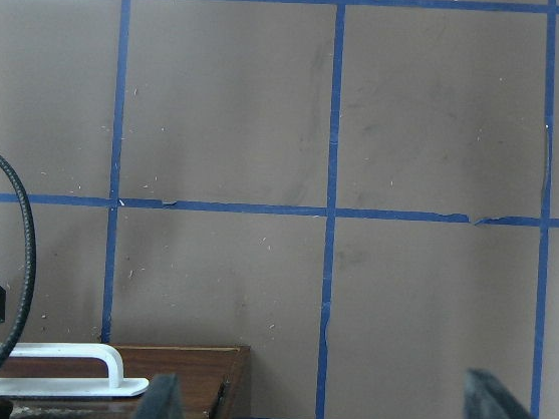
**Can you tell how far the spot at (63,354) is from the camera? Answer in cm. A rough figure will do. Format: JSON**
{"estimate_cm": 39}

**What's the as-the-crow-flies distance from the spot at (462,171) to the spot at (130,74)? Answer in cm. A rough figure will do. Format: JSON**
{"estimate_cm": 39}

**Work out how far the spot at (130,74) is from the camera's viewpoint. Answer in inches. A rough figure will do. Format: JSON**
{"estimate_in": 21}

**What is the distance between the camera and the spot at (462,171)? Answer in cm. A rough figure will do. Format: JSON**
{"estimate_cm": 52}

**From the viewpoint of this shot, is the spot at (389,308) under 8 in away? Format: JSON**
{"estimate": false}

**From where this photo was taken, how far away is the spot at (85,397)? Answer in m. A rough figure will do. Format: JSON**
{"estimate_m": 0.38}

